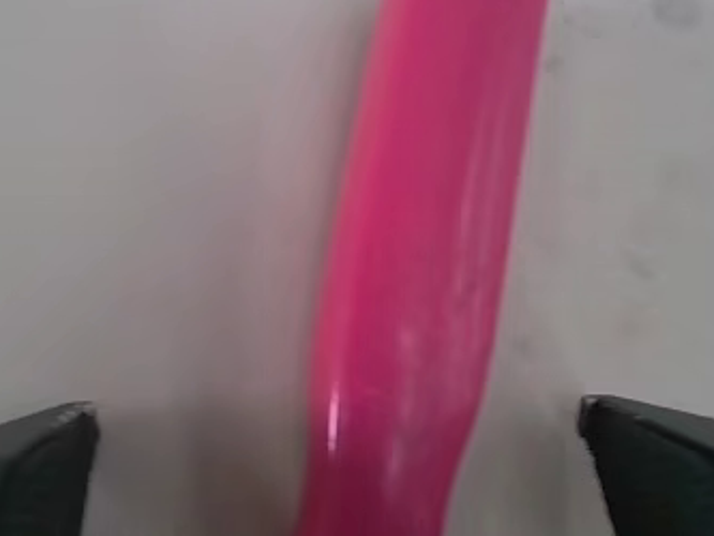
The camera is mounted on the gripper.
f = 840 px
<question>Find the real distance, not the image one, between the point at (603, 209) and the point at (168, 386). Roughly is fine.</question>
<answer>About 6 cm</answer>
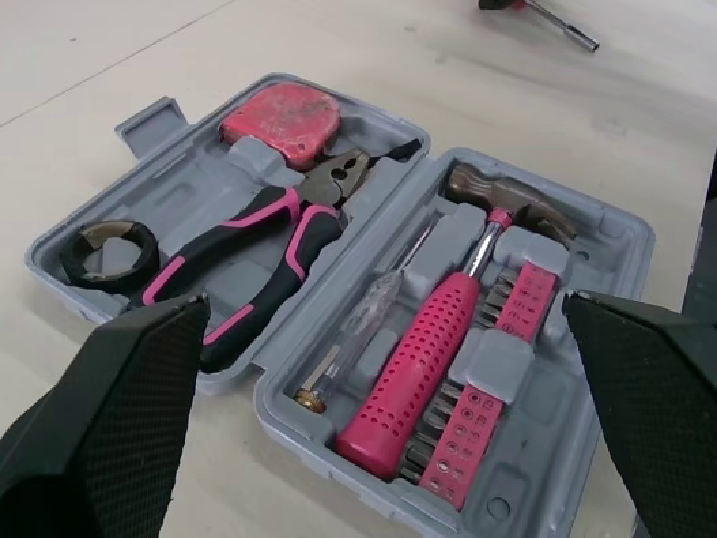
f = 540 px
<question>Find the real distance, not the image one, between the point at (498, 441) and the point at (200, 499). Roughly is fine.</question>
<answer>About 11 cm</answer>
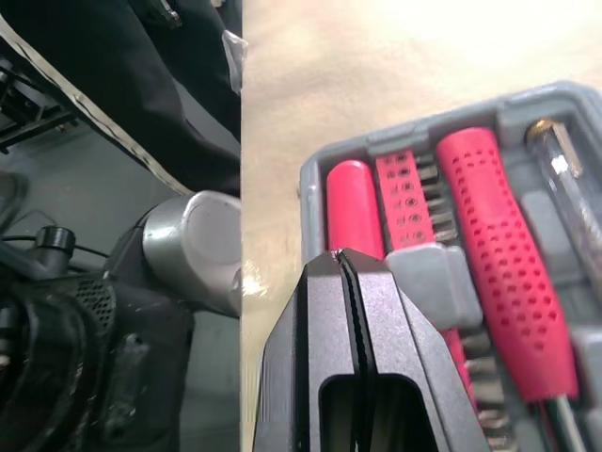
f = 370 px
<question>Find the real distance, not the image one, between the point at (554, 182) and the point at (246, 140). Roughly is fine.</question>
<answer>About 16 cm</answer>
